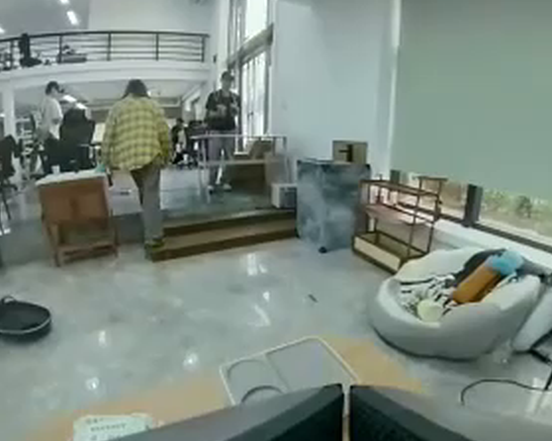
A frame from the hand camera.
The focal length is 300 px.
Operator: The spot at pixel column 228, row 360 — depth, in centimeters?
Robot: 142.9cm from the camera.
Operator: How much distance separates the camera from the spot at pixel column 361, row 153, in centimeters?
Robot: 287.9cm from the camera.
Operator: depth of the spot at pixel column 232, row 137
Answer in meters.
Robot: Approximately 3.804m.
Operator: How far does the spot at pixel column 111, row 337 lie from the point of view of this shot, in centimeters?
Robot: 164.2cm, roughly.
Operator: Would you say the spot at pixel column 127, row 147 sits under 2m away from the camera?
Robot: nope
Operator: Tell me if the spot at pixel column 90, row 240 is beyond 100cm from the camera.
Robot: yep
